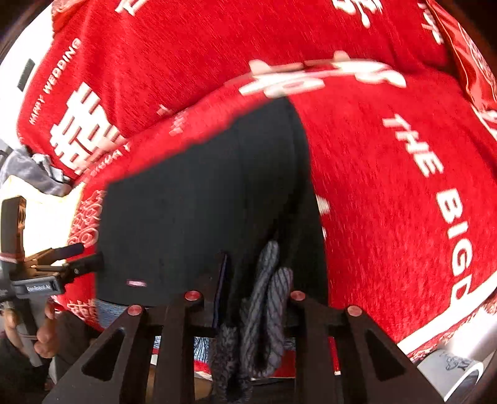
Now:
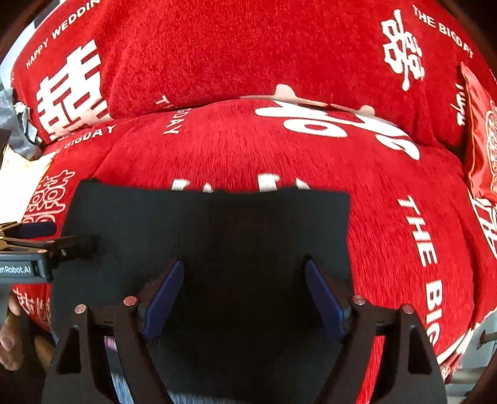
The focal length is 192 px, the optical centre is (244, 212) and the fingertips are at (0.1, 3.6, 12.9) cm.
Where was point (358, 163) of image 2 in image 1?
[336, 101]
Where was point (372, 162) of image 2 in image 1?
[351, 96]
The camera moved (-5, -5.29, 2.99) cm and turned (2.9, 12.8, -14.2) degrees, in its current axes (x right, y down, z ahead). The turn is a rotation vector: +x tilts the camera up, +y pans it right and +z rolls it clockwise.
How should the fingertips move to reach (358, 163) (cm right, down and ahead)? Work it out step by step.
Match in image 1: (336, 101)
Lens distortion: too large to triangulate
Estimated depth: about 24.5 cm
Right of the camera: about 17.3 cm
Down from the camera: about -7.4 cm
From the fingertips = (right, down, depth) - fingertips = (17.3, -7.4, 24.5) - (0.1, 3.6, 12.9) = (17.2, -11.0, 11.6) cm
If I closed now, would that point be between the fingertips? no
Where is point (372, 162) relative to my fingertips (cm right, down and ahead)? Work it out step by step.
Match in image 1: (351, 96)
Lens distortion: too large to triangulate
Estimated depth: about 24.9 cm
Right of the camera: about 20.6 cm
Down from the camera: about -8.0 cm
From the fingertips = (right, down, depth) - fingertips = (20.6, -8.0, 24.9) - (0.1, 3.6, 12.9) = (20.5, -11.6, 12.0) cm
If I closed now, would that point be between the fingertips? no
